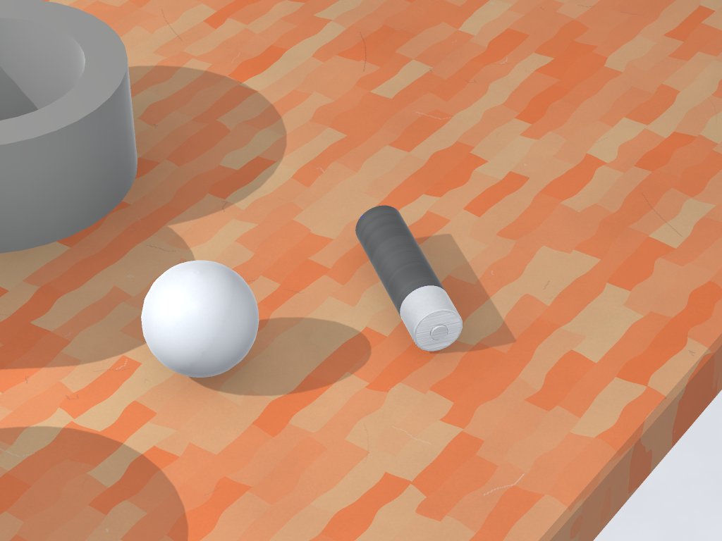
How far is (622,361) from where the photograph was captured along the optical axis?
0.63 metres

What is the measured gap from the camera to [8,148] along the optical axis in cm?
65.7

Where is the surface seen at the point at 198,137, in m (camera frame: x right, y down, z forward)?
(-0.066, -0.054, 0.744)

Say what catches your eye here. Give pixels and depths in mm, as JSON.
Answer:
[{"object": "ball", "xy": [199, 318], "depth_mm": 601}]

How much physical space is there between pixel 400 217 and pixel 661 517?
1.11 m

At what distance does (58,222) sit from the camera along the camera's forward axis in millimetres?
685

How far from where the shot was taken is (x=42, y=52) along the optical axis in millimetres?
732

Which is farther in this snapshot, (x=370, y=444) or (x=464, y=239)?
(x=464, y=239)

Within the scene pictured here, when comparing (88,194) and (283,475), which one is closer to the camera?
(283,475)

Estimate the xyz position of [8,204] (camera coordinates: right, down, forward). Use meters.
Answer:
(-0.129, -0.024, 0.671)

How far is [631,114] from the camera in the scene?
75.6 centimetres

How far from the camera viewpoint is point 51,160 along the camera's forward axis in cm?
66.8

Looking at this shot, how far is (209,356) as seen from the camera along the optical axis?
60.6 cm

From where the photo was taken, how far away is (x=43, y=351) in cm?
63.9

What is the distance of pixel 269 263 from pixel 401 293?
62 millimetres

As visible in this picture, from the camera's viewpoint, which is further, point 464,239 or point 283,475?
point 464,239

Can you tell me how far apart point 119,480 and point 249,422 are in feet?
0.16

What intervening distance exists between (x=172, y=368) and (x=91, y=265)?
8.1 centimetres
